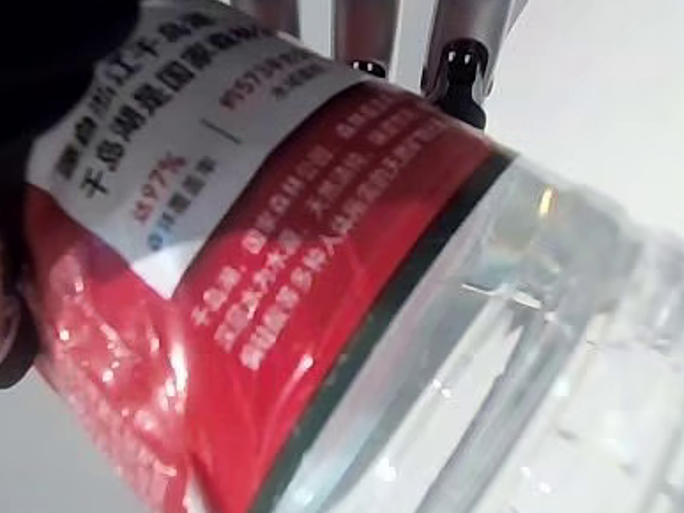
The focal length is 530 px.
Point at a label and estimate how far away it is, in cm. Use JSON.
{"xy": [220, 285], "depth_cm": 6.3}
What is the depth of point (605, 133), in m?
0.417
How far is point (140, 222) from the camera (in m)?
0.068
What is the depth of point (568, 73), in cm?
49.1
